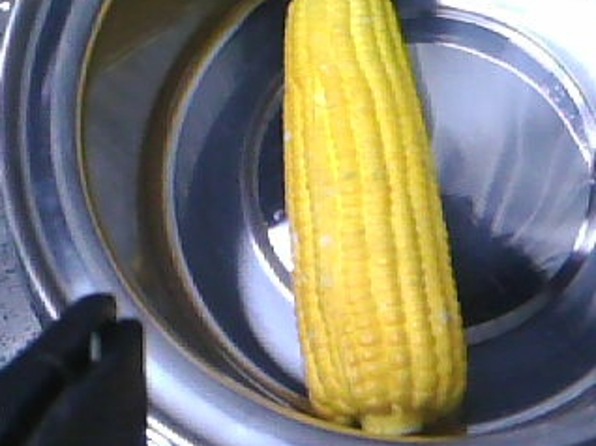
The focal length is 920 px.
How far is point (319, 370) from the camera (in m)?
0.264
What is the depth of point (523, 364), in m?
0.303
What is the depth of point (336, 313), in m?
0.265
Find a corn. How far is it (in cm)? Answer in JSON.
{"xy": [375, 285], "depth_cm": 26.8}
